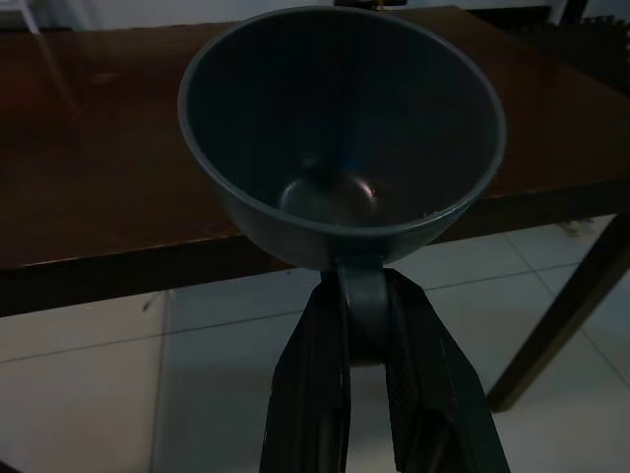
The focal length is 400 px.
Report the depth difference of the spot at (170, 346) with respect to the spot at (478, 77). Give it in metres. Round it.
0.90 metres

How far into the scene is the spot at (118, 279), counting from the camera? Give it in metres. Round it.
0.31 metres

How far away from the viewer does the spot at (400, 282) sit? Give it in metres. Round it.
0.09 metres

